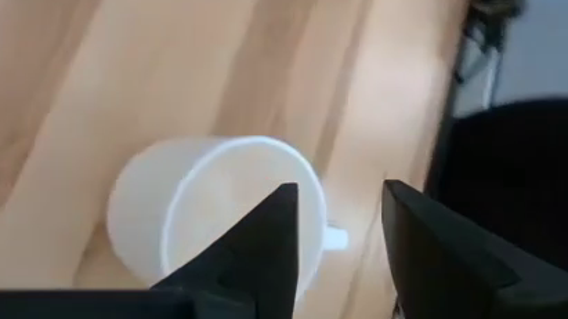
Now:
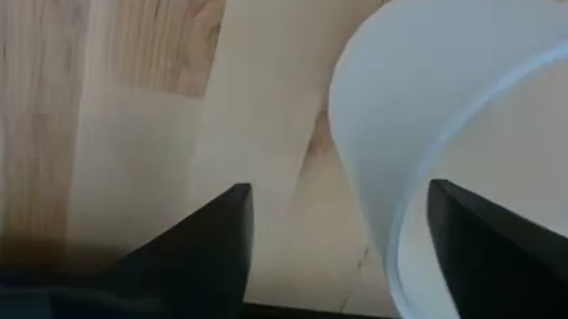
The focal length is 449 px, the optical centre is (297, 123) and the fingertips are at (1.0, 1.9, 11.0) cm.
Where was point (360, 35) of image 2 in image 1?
[129, 167]
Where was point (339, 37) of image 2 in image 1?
[114, 168]
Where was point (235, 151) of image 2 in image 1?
[21, 252]
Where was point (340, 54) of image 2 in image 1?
[114, 179]
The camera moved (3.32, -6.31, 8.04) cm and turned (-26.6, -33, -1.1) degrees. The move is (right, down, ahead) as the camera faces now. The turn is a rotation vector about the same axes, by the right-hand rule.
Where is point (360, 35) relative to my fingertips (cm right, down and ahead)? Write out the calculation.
Same point in image 1: (129, 167)
Lens distortion: small
Corrected for the turn = (129, 167) rotated by (26.6, 33, 1.1) degrees = (401, -54)
Parallax in y = -54 - 35 = -89 px
Pixels from centre = -54 - 123 = -177 px
Depth = (focal length * move down - pixels from centre * move ahead) / parallax = (449 * (-6.31) - (-177) * 8.04) / (-89) = (-2833.19 - (-1423.08)) / (-89) = -1410.11 / (-89) = 15.8 cm
Right of the camera = (x - centre x) * depth / focal length = (360 - 297) * 15.8 / 449 = 2.2 cm
Down from the camera = (y - centre y) * depth / focal length = (35 - 123) * 15.8 / 449 = -3.1 cm
From the fingertips = (right, down, depth) - fingertips = (2.2, -3.1, 15.8) - (1.0, 1.9, 11.0) = (1.2, -5.0, 4.8) cm
If I closed now, would that point be between the fingertips? no
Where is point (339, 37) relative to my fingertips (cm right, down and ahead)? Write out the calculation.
Same point in image 1: (114, 168)
Lens distortion: small
Corrected for the turn = (114, 168) rotated by (26.6, 33, 1.1) degrees = (386, -52)
Parallax in y = -52 - 37 = -89 px
Pixels from centre = -52 - 123 = -175 px
Depth = (focal length * move down - pixels from centre * move ahead) / parallax = (449 * (-6.31) - (-175) * 8.04) / (-89) = (-2833.19 - (-1407)) / (-89) = -1426.19 / (-89) = 16.0 cm
Right of the camera = (x - centre x) * depth / focal length = (339 - 297) * 16.0 / 449 = 1.5 cm
Down from the camera = (y - centre y) * depth / focal length = (37 - 123) * 16.0 / 449 = -3.1 cm
From the fingertips = (right, down, depth) - fingertips = (1.5, -3.1, 16.0) - (1.0, 1.9, 11.0) = (0.5, -5.0, 5.0) cm
If I closed now, would that point be between the fingertips? no
